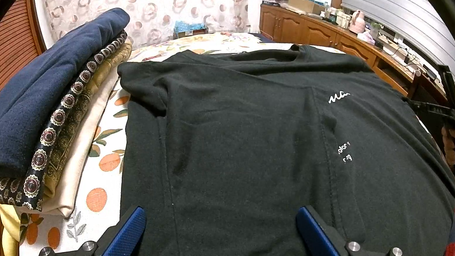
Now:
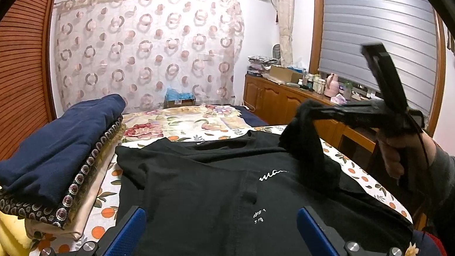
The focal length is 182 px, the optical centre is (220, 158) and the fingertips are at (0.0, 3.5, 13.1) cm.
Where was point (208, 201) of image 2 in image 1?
[276, 127]
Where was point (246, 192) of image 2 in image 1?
[326, 116]
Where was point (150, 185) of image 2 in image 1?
[176, 107]
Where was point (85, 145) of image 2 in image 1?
[67, 64]
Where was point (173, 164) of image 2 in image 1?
[209, 77]
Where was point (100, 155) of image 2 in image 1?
[94, 79]
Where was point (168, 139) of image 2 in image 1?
[191, 51]
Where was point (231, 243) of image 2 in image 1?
[326, 198]
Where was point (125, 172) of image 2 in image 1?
[134, 96]
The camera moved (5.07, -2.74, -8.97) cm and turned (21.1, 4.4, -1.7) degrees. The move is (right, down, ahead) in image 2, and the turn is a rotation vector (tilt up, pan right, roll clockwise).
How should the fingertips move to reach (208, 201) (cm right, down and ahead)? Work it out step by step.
Match in image 1: (276, 127)
Lens distortion: small
Corrected for the turn = (276, 127) rotated by (-21.1, -4.4, 1.7) degrees = (261, 196)
Parallax in x = 261 - 208 = 53 px
Pixels from centre = 261 - 220 = 41 px
Depth = (focal length * move right - pixels from centre * move ahead) / parallax = (182 * 5.07 - 41 * (-8.97)) / 53 = (922.74 - (-367.77)) / 53 = 1290.51 / 53 = 24.3 cm
Right of the camera ~ -1.7 cm
Down from the camera ~ 5.9 cm
From the fingertips = (right, down, depth) - fingertips = (-1.7, 5.9, 24.3) - (0.0, 3.5, 13.1) = (-1.7, 2.4, 11.2) cm
Between the fingers? no
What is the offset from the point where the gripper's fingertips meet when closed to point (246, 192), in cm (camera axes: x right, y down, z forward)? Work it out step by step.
Match in image 1: (326, 116)
Lens distortion: too large to triangulate
Depth by eye ~ 24.8 cm
Right of the camera ~ 3.6 cm
Down from the camera ~ 4.8 cm
From the fingertips = (right, down, depth) - fingertips = (3.6, 4.8, 24.8) - (0.0, 3.5, 13.1) = (3.6, 1.3, 11.7) cm
Between the fingers? no
